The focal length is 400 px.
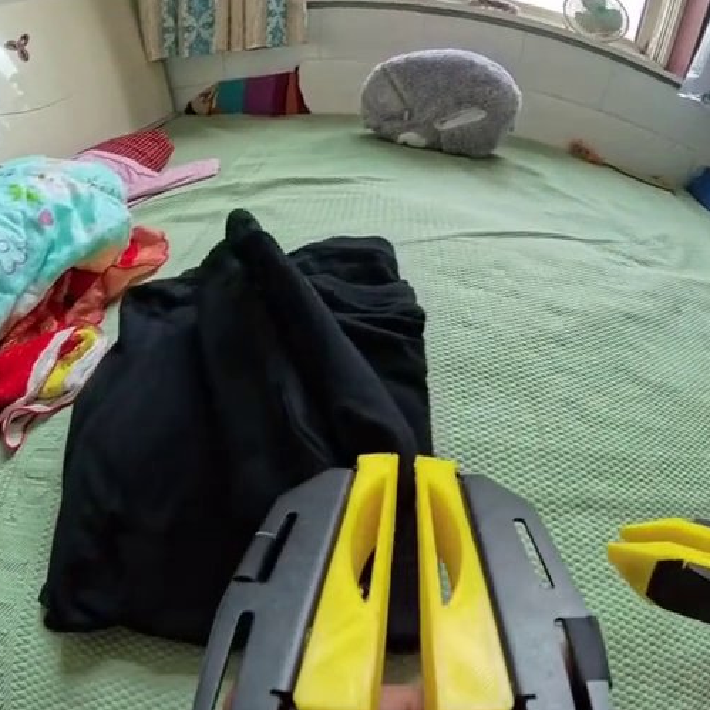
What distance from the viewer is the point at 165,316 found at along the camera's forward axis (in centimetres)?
41.9

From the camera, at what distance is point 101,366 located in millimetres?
360

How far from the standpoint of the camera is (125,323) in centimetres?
39.3

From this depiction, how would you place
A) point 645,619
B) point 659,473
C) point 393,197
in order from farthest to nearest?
point 393,197 → point 659,473 → point 645,619

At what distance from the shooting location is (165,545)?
243 mm

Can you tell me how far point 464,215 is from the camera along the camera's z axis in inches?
28.37

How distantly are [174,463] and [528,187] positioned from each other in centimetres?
102.3

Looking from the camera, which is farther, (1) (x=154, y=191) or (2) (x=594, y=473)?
(1) (x=154, y=191)

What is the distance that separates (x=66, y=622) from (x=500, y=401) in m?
0.427

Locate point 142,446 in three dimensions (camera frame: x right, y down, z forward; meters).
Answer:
(-0.163, 0.059, 0.281)

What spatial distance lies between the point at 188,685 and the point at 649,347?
2.111ft

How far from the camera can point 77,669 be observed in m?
0.206

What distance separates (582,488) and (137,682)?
41.1 cm

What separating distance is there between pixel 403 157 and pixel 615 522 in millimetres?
1008

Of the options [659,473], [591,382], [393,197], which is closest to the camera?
[659,473]

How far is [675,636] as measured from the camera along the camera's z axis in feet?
0.656

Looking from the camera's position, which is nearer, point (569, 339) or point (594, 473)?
point (594, 473)

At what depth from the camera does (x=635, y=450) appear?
1.126 ft

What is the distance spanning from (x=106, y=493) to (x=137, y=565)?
0.059m

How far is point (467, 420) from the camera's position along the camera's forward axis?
14.32 inches

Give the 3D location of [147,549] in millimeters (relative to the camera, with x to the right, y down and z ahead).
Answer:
(-152, 125, 241)

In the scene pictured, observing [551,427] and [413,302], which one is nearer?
[551,427]

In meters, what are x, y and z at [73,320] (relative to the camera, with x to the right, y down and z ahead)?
(-0.372, -0.070, 0.478)
